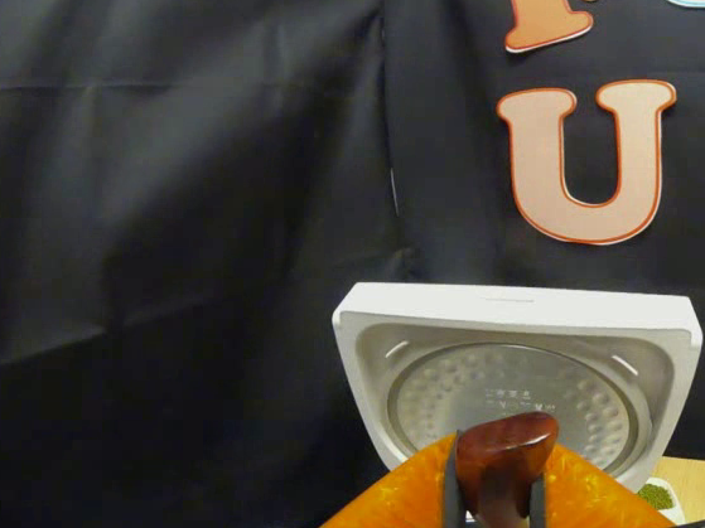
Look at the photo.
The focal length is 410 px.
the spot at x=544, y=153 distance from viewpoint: 58.9 centimeters
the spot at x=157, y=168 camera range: 51.3 centimeters
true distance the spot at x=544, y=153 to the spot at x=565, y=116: 8.0 centimeters
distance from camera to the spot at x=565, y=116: 54.4 centimeters
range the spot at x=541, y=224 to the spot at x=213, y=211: 53.1 centimeters
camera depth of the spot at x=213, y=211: 58.1 centimeters
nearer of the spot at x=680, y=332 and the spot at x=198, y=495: The spot at x=680, y=332
